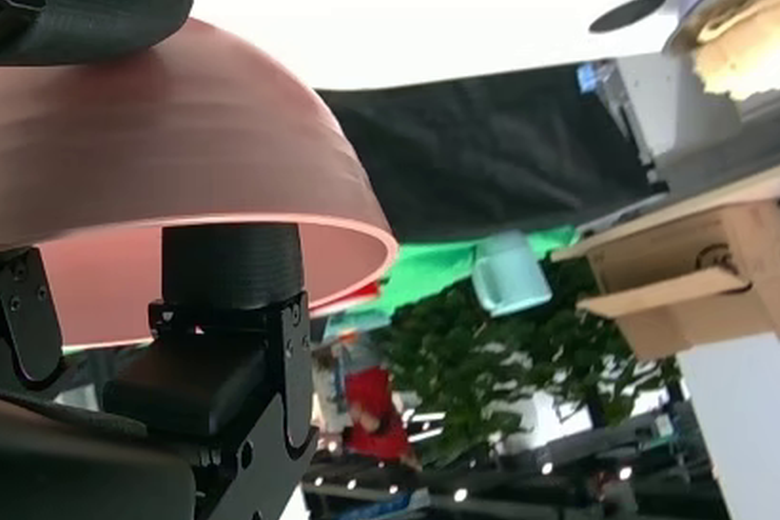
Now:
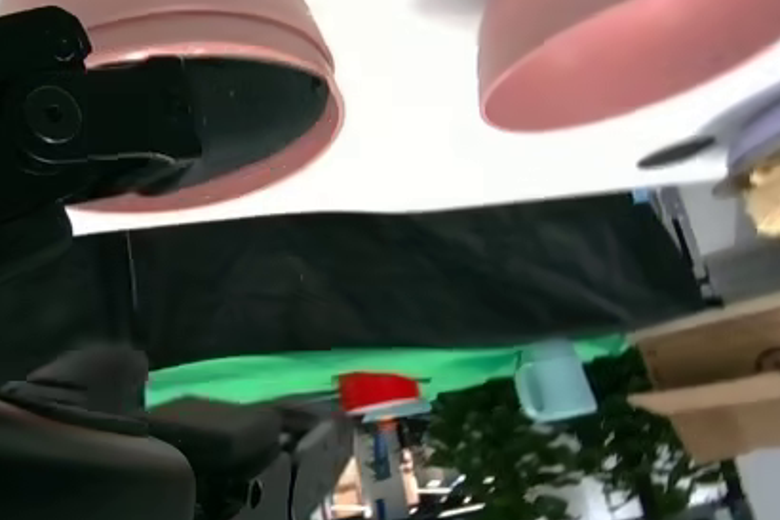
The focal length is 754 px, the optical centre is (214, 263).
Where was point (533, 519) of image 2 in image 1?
[489, 433]
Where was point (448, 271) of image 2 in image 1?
[402, 166]
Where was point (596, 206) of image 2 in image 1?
[545, 95]
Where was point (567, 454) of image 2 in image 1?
[520, 370]
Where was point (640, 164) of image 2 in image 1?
[592, 29]
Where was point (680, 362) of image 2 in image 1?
[625, 266]
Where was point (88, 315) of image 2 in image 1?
hidden
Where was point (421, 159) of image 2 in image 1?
[373, 19]
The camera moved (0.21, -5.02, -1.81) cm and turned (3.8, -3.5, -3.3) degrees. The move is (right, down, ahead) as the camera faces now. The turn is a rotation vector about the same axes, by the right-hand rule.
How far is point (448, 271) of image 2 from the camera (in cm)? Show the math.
Same point in image 1: (402, 166)
Lens distortion: small
With the camera's turn undone = (402, 166) rotated by (-3.8, 3.5, 3.3) degrees = (454, 228)
Disparity in y = 228 − 271 = -43 px
Pixels from centre = 228 − 263 = -35 px
Depth = (focal length × move down − pixels from centre × move ahead) ÷ disparity = (754 × (-5.02) − (-35) × (-1.81)) ÷ (-43) = (-3785.08 − 63.35) ÷ (-43) = -3848.43 ÷ (-43) = 89.5 cm
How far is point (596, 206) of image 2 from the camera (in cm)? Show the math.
Same point in image 1: (545, 95)
Lens distortion: small
With the camera's turn undone = (545, 95) rotated by (-3.8, 3.5, 3.3) degrees = (605, 164)
Disparity in y = 164 − 206 = -42 px
Pixels from centre = 164 − 263 = -99 px
Depth = (focal length × move down − pixels from centre × move ahead) ÷ disparity = (754 × (-5.02) − (-99) × (-1.81)) ÷ (-42) = (-3785.08 − 179.19) ÷ (-42) = -3964.27 ÷ (-42) = 94.4 cm
